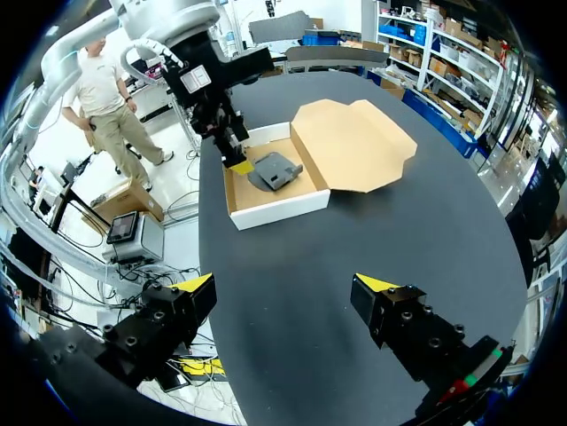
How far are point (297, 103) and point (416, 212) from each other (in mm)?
434

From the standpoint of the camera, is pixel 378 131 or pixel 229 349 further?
pixel 378 131

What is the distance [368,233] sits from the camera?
0.252 m

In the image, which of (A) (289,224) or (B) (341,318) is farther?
(A) (289,224)

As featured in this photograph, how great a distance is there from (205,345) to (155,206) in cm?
100.8

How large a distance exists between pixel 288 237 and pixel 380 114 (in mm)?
309

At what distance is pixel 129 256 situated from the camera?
797 millimetres

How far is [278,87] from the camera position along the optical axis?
0.577m

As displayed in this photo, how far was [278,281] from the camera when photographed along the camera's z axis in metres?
0.227

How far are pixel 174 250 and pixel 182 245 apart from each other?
0.066 meters

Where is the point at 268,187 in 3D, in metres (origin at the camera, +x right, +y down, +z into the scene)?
(-0.028, -0.042, 0.305)

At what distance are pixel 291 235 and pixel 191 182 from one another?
4.661 feet

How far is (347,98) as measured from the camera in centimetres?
49.9

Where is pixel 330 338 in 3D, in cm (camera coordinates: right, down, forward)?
(5.4, 14.9, 18.2)

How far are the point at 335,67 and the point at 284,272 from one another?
318.7 cm

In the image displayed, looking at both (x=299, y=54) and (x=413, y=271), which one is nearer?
(x=413, y=271)

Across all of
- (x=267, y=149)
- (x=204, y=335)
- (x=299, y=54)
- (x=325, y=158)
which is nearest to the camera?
(x=325, y=158)

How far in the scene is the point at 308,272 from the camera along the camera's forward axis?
0.230 m

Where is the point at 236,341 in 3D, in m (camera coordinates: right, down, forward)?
(-0.061, 0.158, 0.186)

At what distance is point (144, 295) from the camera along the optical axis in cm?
6.1

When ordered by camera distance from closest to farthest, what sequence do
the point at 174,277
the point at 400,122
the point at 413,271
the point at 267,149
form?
the point at 413,271
the point at 267,149
the point at 400,122
the point at 174,277

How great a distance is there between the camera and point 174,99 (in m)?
1.051

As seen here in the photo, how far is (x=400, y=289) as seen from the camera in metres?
0.075
